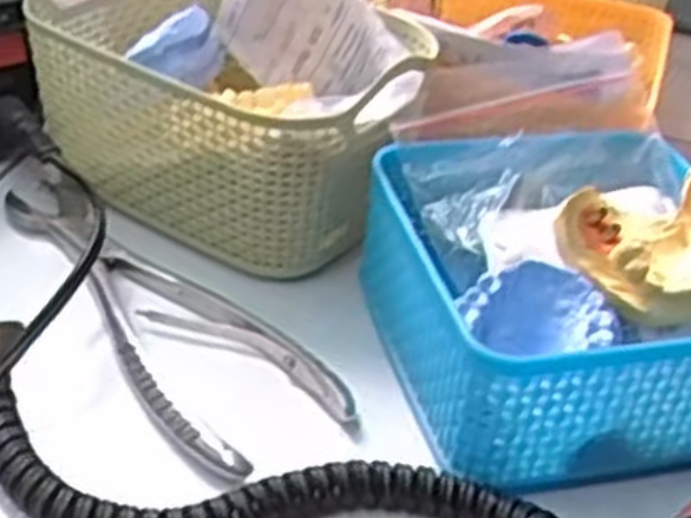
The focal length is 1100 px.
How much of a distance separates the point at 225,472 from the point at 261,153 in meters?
0.120

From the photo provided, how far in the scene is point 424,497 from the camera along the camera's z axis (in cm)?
36.4

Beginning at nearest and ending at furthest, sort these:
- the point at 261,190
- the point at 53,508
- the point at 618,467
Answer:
the point at 53,508, the point at 618,467, the point at 261,190

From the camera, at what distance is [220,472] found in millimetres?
369

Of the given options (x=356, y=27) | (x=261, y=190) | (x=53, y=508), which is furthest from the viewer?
(x=356, y=27)

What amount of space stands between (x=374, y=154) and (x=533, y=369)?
0.410 ft

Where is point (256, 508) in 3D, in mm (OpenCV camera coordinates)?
(-28, 79, 350)

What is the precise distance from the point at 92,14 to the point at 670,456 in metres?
0.324

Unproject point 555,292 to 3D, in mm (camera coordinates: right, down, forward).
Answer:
(77, 12, 402)

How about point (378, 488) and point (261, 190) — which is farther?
point (261, 190)

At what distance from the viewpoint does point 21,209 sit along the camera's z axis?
47.7 cm

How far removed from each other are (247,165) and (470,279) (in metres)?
0.096

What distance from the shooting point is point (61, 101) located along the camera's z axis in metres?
0.469

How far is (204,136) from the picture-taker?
0.422 metres

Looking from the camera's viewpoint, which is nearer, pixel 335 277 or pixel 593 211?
pixel 593 211

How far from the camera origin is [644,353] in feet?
1.152

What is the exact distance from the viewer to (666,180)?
0.448 meters

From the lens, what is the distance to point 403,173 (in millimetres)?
431

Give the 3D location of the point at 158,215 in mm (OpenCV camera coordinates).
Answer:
(-79, -18, 465)

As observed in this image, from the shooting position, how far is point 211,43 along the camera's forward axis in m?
0.503

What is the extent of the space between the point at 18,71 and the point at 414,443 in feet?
0.793

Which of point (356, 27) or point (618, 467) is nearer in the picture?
point (618, 467)

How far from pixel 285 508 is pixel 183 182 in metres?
0.151
